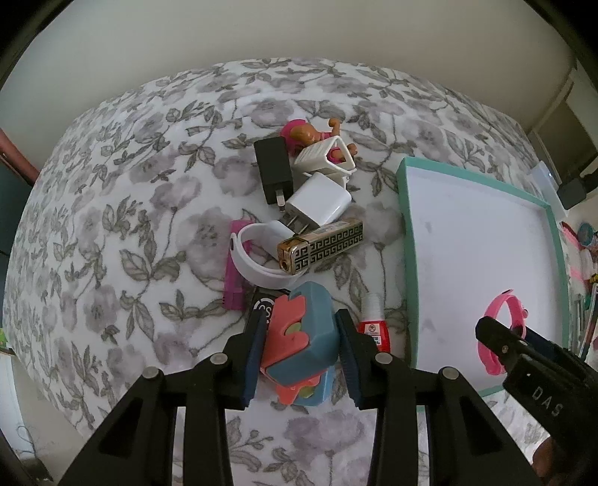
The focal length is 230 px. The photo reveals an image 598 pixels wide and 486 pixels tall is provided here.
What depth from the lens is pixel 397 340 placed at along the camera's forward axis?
0.175 m

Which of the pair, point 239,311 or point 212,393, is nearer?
point 212,393

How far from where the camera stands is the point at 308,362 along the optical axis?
0.311ft

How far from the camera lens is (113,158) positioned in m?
0.255

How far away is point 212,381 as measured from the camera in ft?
0.208

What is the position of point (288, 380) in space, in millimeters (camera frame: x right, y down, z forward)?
(-5, 60, 100)

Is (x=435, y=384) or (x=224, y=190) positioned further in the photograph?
(x=224, y=190)

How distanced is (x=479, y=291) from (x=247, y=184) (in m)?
0.263

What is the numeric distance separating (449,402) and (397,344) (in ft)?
0.438

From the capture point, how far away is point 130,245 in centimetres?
20.7

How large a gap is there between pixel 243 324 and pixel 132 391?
0.131m

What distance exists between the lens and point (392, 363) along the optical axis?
7.1 cm

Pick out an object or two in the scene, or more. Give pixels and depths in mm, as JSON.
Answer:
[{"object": "tray", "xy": [407, 243], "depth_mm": 183}, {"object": "gold patterned lighter", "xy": [321, 245], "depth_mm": 164}]

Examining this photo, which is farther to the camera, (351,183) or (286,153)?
(351,183)

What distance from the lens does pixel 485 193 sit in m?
0.208

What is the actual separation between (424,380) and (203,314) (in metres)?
0.176

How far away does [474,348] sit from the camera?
0.534ft

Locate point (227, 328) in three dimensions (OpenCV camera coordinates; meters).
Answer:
(-0.060, 0.060, 0.181)
